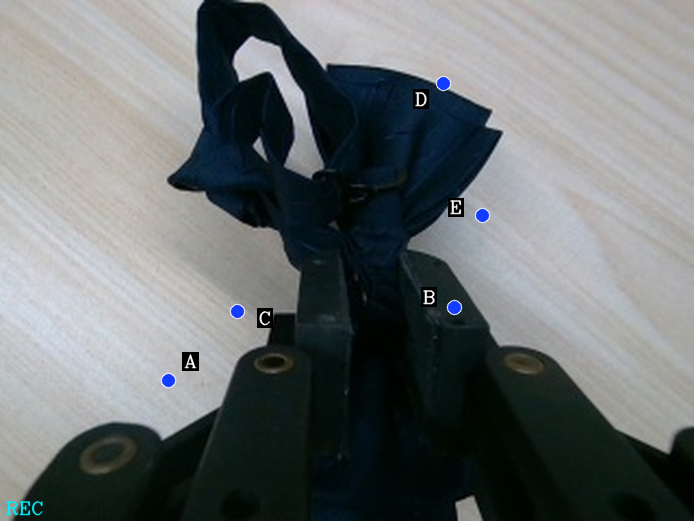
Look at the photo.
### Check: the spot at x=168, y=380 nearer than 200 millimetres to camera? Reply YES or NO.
YES

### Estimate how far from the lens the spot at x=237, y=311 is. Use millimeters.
The camera is 153 millimetres from the spot at x=237, y=311.

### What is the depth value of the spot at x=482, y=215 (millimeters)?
It's roughly 162 millimetres from the lens.

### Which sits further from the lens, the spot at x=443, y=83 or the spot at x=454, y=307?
I'd go with the spot at x=443, y=83.

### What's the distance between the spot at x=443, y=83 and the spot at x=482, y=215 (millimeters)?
That's roughly 50 millimetres.

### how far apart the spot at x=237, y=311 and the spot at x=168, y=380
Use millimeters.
Roughly 31 millimetres in a straight line.

